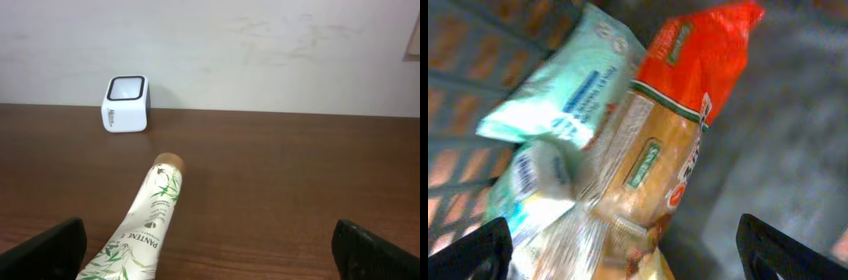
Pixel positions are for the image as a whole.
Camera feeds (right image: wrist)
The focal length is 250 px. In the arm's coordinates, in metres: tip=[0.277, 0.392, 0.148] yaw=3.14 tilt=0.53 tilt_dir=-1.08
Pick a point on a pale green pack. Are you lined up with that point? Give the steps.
Pale green pack: at (563, 86)
Where the gripper would land: (651, 196)
Gap right in the picture ~ -0.065 m
Gap up in the picture ~ 0.072 m
Picture right, in the arm's axes = (cos(yaw), sin(yaw)) = (cos(3.14), sin(3.14)) = (-1.000, 0.002)
Picture up, in the arm's axes = (-sin(yaw), cos(yaw)) = (-0.002, -1.000)
Move = gap right * picture right + gap up * picture up = -0.065 * (-1.000, 0.002) + 0.072 * (-0.002, -1.000) = (0.065, -0.072) m
New position = tip + move = (0.277, 0.392) + (0.065, -0.072) = (0.342, 0.320) m
Length of the move = sqrt(0.065**2 + (-0.072)**2) = 0.097 m
Lined up (within 0.02 m)? 0.097 >= 0.02, so no
